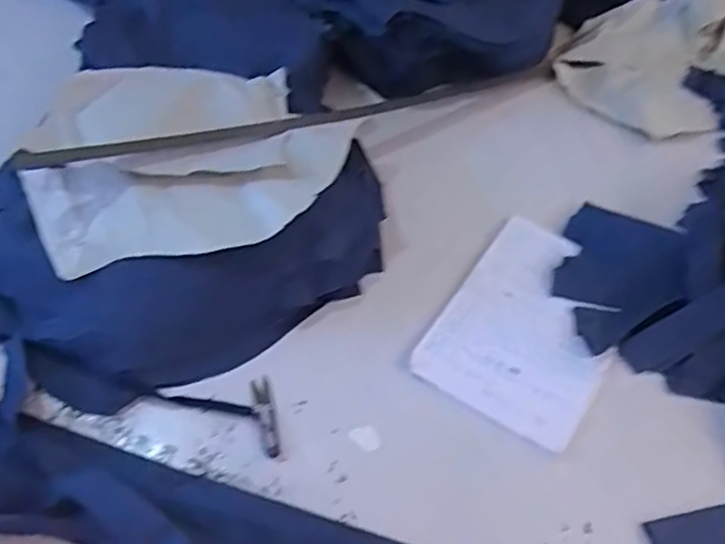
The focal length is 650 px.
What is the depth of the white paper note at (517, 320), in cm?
84.4
